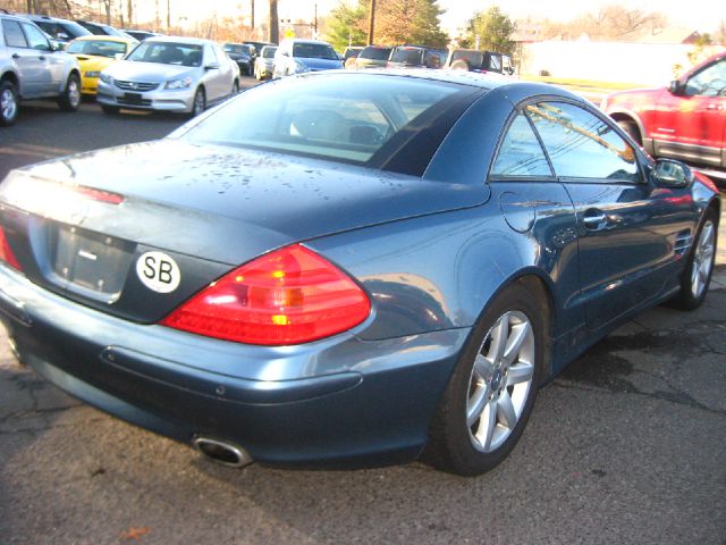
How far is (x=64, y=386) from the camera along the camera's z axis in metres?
2.69

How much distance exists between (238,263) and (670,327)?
12.1ft

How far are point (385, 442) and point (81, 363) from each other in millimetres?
1019

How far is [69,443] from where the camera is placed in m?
3.03

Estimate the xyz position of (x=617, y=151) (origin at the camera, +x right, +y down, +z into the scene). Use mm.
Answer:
(1383, -656, 4234)

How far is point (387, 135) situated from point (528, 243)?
72 centimetres

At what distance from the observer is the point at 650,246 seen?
4246 mm

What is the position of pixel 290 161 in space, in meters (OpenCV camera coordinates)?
(-0.28, -0.43, 3.01)

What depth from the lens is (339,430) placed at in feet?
7.88

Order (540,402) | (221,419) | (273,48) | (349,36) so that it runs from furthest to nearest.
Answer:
1. (349,36)
2. (273,48)
3. (540,402)
4. (221,419)

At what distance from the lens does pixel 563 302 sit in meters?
3.38

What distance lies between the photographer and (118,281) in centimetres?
248

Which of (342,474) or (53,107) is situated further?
(53,107)

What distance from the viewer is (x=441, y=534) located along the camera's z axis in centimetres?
261

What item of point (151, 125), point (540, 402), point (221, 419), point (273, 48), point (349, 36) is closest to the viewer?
point (221, 419)

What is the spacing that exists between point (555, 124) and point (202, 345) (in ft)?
7.25

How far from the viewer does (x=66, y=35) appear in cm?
2225

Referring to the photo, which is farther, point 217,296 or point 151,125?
point 151,125

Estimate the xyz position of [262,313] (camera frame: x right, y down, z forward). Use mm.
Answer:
(-294, 121, 2281)

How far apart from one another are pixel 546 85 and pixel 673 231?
1319 mm

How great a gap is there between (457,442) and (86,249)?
56.5 inches

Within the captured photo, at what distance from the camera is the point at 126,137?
1185 cm

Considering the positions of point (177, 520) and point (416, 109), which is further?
point (416, 109)
